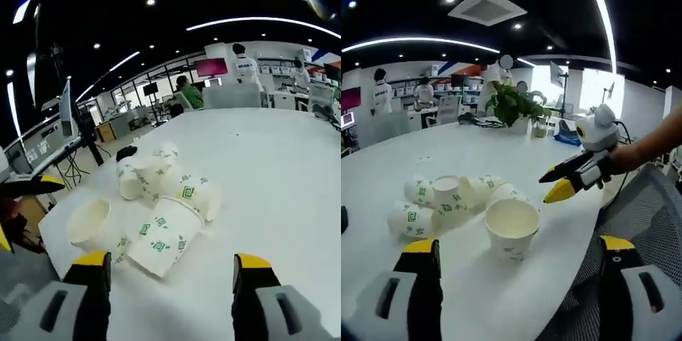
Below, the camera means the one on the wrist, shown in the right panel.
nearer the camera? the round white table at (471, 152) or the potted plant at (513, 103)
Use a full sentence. Between the round white table at (471, 152) and the potted plant at (513, 103), the one that comes first in depth is the round white table.
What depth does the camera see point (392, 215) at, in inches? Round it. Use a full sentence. Along the camera's viewing axis, point (392, 215) is 7 in out.
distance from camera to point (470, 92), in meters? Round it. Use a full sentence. Relative to the camera, point (470, 92) sits at a depth of 4.52 m.
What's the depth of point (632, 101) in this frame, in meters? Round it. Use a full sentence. In this image, the depth of point (632, 101) is roughly 3.58 m.
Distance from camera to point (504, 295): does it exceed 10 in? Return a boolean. False
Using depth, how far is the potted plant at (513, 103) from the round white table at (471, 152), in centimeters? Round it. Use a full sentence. The round white table at (471, 152) lies at a distance from the potted plant at (513, 103) of about 38 cm.
